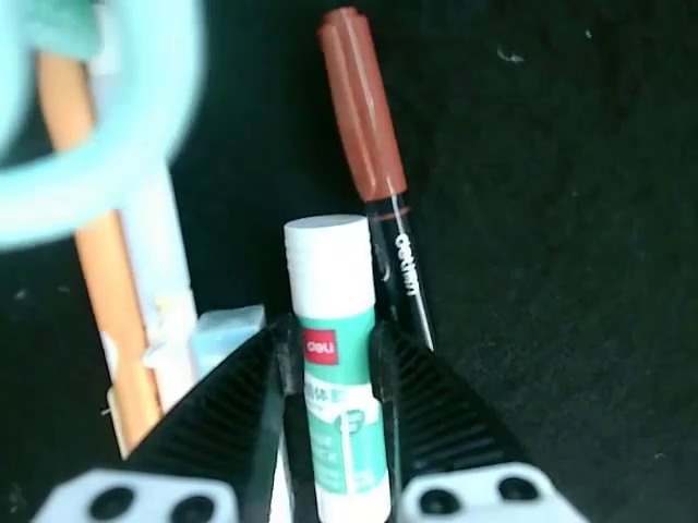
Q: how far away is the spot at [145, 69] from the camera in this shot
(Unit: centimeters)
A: 11.1 centimeters
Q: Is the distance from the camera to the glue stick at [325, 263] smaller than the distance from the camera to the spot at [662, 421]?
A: Yes
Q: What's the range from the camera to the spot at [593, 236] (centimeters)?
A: 13.5 centimeters
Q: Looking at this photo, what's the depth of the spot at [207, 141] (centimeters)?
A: 12.4 centimeters
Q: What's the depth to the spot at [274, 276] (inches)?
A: 5.4 inches
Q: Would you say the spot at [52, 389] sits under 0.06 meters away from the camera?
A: No
